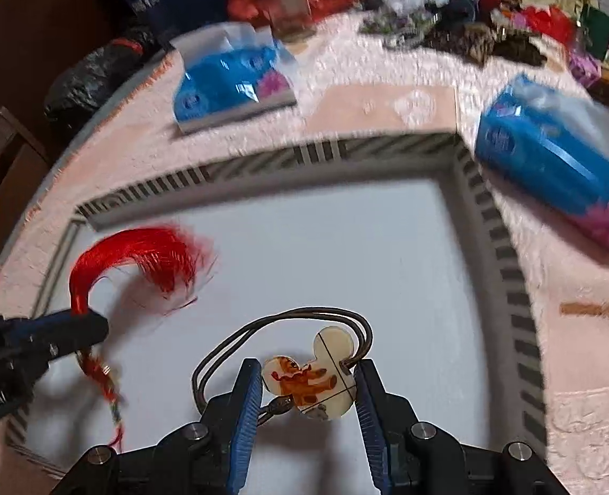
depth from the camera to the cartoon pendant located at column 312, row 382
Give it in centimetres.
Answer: 11.2 centimetres
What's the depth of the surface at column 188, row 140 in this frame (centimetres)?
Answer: 33.0 centimetres
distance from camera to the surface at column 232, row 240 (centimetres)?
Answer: 22.3 centimetres
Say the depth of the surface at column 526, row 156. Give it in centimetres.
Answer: 17.4 centimetres
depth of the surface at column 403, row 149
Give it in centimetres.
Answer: 20.7 centimetres
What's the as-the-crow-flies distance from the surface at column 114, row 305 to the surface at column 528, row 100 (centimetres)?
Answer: 34.3 centimetres
